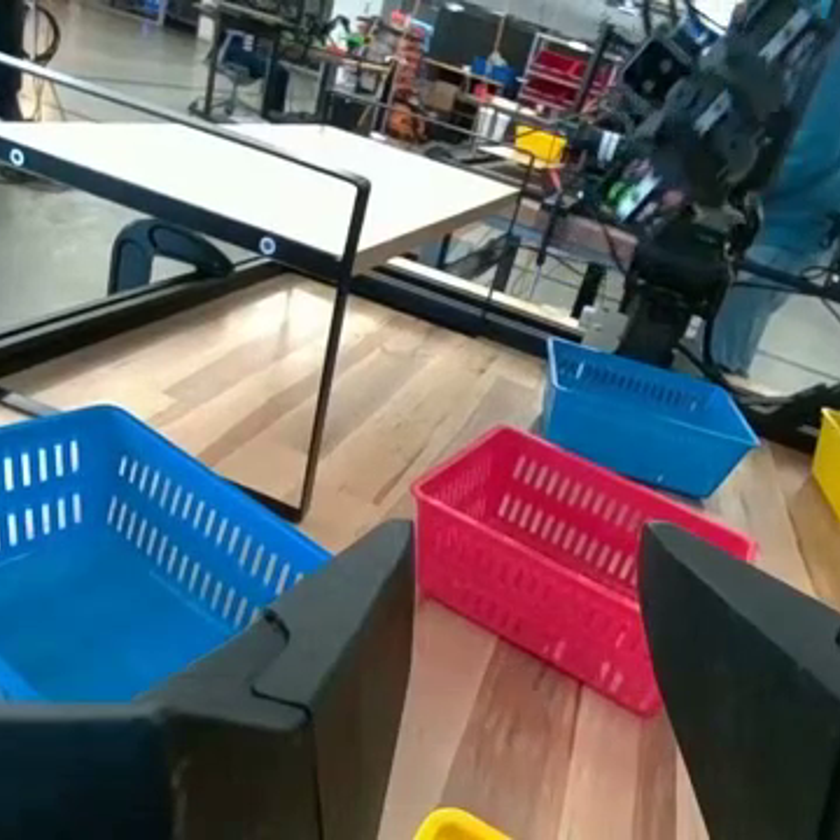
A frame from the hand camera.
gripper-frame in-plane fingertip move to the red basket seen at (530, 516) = right: 0.9 inches / down: 5.6 inches
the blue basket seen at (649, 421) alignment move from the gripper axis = right: 4.4 inches / down: 4.7 inches
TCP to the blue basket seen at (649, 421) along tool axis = 15.8 inches
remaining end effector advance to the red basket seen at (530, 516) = 11.7 inches
